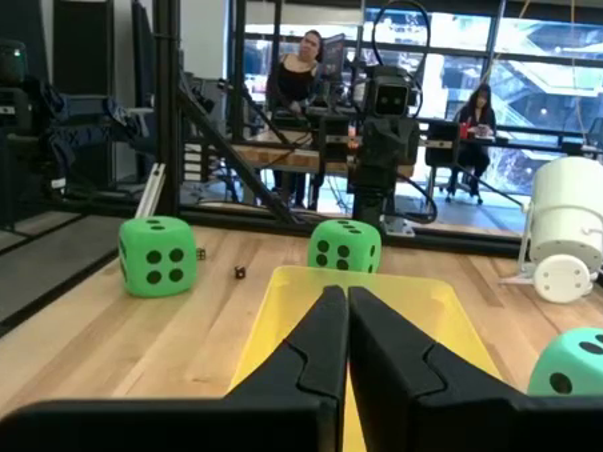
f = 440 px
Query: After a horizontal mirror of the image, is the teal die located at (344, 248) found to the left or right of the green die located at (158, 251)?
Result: left
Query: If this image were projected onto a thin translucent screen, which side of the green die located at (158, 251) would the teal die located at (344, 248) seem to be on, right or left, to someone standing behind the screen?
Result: left
